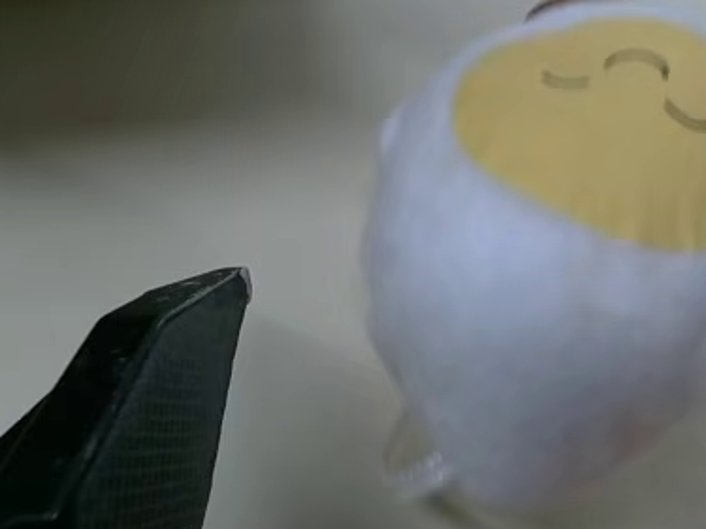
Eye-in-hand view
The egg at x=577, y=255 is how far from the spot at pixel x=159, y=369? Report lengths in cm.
About 4.7 centimetres.
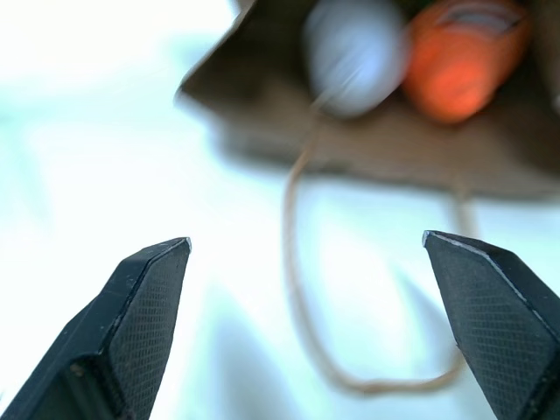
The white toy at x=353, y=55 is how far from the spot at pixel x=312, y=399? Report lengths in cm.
About 14.7 centimetres.
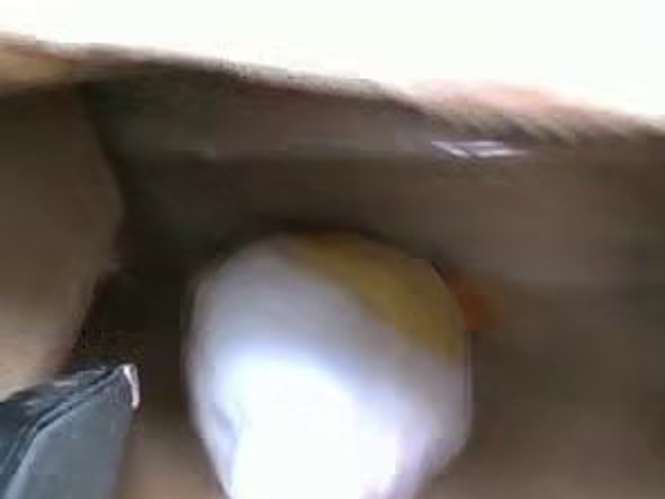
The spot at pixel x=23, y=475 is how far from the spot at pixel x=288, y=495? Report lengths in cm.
About 9.4 centimetres.
